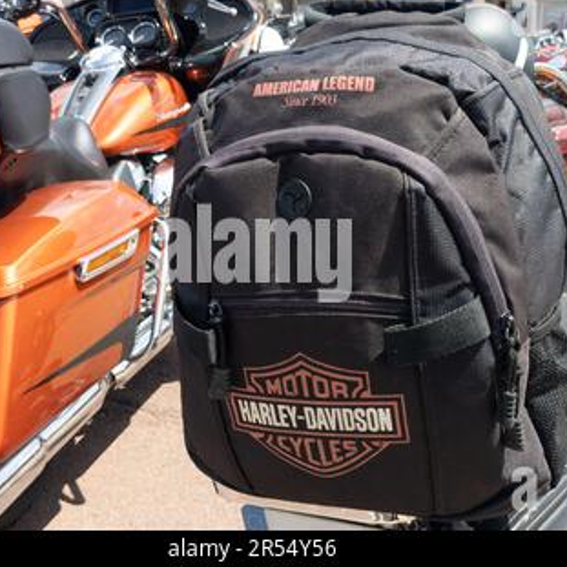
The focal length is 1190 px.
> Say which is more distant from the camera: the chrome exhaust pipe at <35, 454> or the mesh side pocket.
The chrome exhaust pipe
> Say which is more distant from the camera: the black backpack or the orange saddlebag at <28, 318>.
The orange saddlebag
